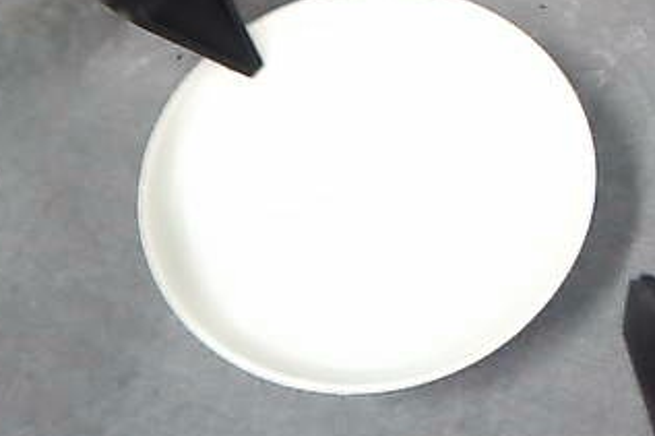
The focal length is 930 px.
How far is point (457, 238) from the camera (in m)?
0.420
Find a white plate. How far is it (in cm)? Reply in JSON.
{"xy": [360, 211], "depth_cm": 43.9}
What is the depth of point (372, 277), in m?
0.420
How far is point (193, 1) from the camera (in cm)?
43.2
